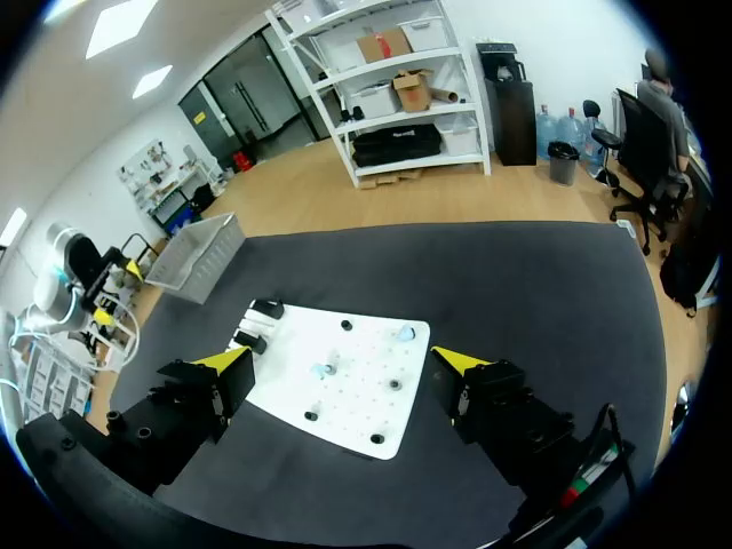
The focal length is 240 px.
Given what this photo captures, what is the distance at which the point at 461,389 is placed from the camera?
0.071m

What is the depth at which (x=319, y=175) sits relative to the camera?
8.255ft

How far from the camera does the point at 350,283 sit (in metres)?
0.356

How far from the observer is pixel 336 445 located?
208 mm

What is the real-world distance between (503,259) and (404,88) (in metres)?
1.473

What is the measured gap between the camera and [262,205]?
2.597m

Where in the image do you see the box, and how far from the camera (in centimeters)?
(201, 253), 46.6 centimeters

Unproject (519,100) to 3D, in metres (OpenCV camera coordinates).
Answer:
(1.198, -1.184, 1.080)

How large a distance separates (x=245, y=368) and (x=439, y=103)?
1846mm

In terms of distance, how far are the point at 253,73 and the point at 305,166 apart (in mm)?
1978

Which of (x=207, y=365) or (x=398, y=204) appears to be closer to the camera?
(x=207, y=365)

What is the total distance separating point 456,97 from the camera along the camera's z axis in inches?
49.59

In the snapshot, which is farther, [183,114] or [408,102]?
[183,114]

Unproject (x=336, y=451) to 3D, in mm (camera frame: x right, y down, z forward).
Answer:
(-15, 197, 204)

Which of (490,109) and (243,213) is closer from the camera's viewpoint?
(490,109)

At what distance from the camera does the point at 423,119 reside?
168.3 centimetres

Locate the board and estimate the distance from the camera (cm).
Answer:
(356, 402), 23.3 cm

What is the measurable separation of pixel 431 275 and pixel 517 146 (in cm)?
184.1

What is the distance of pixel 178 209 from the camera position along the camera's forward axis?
10.227 ft
